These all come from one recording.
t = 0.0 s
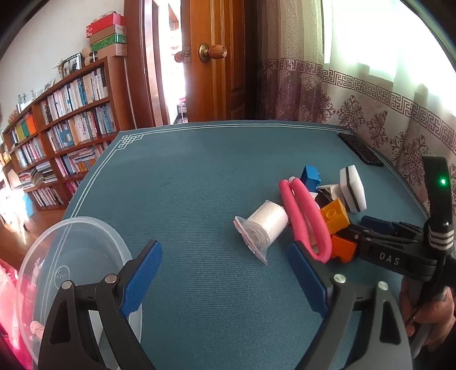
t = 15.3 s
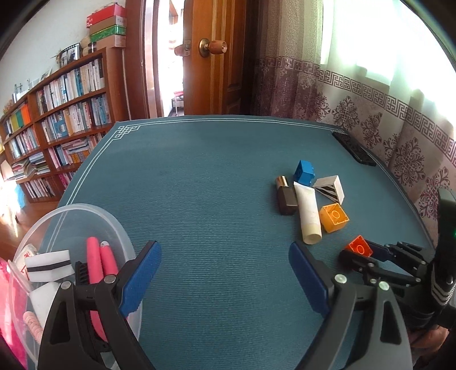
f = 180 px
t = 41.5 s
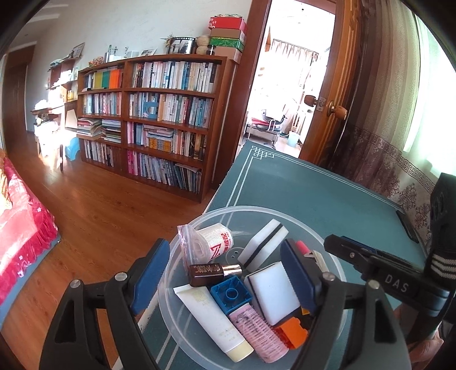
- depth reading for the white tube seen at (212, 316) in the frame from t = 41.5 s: 134 millimeters.
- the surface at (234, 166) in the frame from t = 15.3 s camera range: 287 millimeters.
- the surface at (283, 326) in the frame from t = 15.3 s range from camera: 122 millimeters.
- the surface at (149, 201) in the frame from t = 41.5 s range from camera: 1276 millimeters.
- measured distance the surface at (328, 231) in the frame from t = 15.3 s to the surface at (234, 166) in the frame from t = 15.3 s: 177 millimeters.
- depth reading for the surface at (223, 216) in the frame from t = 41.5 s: 232 millimeters.
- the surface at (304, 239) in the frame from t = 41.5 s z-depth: 231 millimeters.
